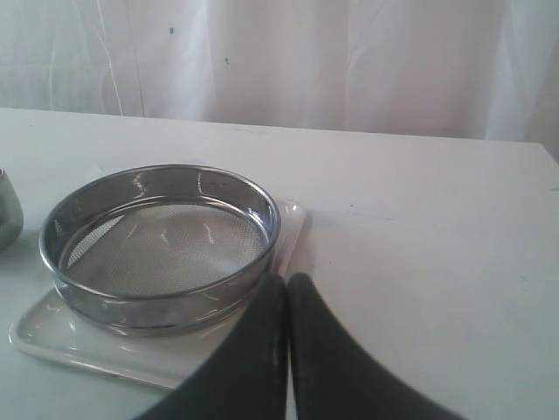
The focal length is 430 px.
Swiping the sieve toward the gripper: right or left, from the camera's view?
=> right
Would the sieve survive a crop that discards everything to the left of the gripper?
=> no
